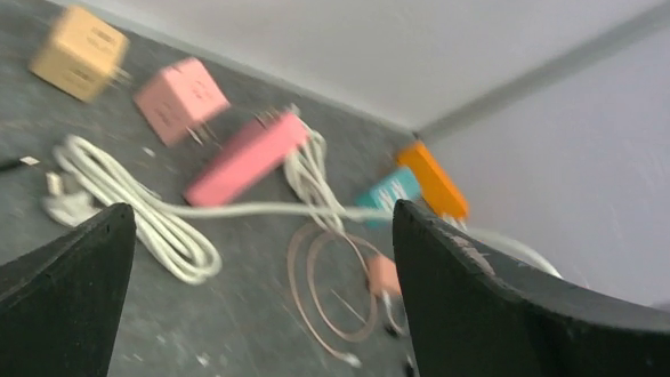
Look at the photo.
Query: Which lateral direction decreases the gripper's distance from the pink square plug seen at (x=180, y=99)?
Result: left
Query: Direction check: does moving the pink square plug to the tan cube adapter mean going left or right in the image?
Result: left
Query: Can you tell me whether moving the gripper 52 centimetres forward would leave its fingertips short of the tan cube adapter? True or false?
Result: False.
